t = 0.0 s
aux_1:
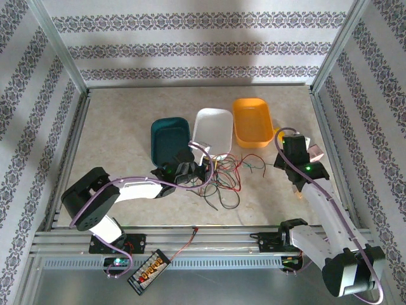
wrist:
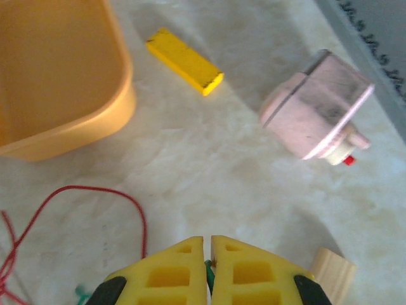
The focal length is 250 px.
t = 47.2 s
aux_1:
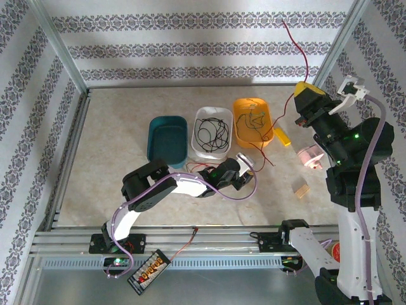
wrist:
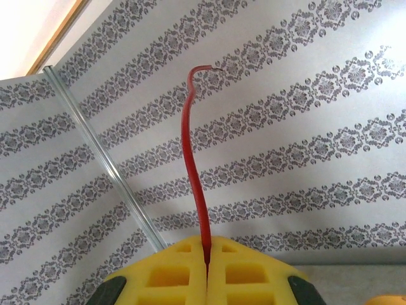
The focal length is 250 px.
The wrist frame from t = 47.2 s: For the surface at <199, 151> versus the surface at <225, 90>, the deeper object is the surface at <199, 151>.
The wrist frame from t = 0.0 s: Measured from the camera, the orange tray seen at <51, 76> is 27.8 centimeters away.
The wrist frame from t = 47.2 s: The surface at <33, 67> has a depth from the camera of 314.0 centimeters.
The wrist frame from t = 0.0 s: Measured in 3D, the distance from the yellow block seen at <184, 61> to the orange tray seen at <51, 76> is 15.2 centimeters.
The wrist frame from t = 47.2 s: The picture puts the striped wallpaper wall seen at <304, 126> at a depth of 59.7 centimeters.
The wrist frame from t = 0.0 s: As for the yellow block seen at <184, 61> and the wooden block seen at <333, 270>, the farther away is the yellow block.
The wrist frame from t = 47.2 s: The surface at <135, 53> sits 73.3 centimeters from the camera.
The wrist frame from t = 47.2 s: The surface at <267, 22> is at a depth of 53.9 centimeters.
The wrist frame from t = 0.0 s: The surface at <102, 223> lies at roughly 23.7 centimeters from the camera.
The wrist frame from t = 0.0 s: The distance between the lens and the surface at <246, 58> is 28.7 centimeters.
